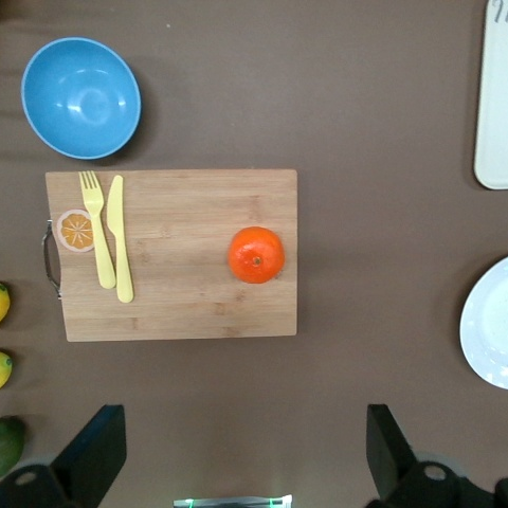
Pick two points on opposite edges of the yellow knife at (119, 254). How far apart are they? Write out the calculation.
Real size ≈ 16.3 cm
Edges: (113, 181), (124, 301)
Size in the image = √((124 - 113)² + (301 - 181)²) = 121 px
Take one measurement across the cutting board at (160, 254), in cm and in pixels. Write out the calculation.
Real size ≈ 32.2 cm
Edges: (59, 256), (297, 252)
Size in the image = √((297 - 59)² + (256 - 252)²) = 238 px
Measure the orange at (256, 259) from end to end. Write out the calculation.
Real size ≈ 7.4 cm
Edges: (256, 225), (256, 283)
Size in the image = 283 - 225 = 58 px
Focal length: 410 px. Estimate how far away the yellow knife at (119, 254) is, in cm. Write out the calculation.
Depth = focal length × real size / size in the image = 410 × 16.3 / 121 = 55.2 cm
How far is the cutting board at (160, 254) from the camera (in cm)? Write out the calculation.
Depth = focal length × real size / size in the image = 410 × 32.2 / 238 = 55.5 cm
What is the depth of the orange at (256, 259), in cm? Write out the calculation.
Depth = focal length × real size / size in the image = 410 × 7.4 / 58 = 52.3 cm
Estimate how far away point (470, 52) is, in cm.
54.1
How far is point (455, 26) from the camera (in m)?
0.533
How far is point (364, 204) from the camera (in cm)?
57.7
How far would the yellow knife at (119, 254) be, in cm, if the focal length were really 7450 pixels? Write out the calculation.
Depth = focal length × real size / size in the image = 7450 × 16.3 / 121 = 1003.6 cm
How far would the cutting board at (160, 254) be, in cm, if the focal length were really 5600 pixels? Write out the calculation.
Depth = focal length × real size / size in the image = 5600 × 32.2 / 238 = 757.6 cm
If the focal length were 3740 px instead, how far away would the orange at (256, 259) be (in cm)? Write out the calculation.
Depth = focal length × real size / size in the image = 3740 × 7.4 / 58 = 477.2 cm
